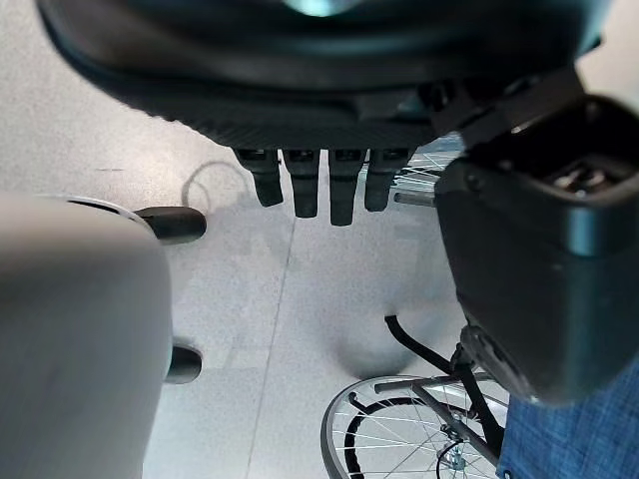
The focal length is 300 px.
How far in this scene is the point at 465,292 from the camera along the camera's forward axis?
0.07 metres

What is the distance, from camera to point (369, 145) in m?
0.07

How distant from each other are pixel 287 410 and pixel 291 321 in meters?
0.26

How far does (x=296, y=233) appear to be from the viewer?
26.27 inches

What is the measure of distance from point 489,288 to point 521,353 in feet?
0.05

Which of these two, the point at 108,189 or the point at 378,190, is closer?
the point at 378,190

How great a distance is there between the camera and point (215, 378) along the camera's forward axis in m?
0.71

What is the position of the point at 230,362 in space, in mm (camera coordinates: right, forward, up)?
(-248, 709, -267)

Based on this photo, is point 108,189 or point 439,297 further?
point 439,297

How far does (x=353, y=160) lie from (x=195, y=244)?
1.858 ft

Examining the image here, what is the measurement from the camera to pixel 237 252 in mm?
641

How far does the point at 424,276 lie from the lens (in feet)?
2.58

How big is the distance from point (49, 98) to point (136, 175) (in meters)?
0.18

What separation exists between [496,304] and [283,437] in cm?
91.7

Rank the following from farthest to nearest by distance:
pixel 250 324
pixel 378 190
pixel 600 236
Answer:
pixel 250 324 > pixel 378 190 > pixel 600 236

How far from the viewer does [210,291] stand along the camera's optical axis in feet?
2.12

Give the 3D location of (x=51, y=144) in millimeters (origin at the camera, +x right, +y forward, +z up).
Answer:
(-493, 516, 183)

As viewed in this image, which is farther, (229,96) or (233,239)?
(233,239)

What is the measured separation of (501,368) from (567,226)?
4.4cm

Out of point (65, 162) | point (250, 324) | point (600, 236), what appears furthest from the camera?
point (250, 324)

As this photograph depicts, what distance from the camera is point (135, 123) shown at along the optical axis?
546mm

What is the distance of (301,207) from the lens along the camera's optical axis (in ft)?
0.62

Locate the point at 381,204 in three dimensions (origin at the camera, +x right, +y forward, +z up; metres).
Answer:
(0.029, 0.183, 0.028)
